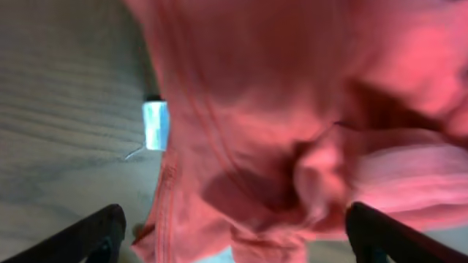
The side of the gripper that the wrinkled cloth @ 292,131 is on is the right.
Lining my fingers up with the small white label @ 155,126 takes a sideways move of 2.0 inches to the left.
The approach depth from the fingertips to the wrinkled cloth @ 292,131 is about 2.0 inches.
The forward offset of the small white label @ 155,126 from the gripper's fingertips along the tool axis is 2.5 inches.
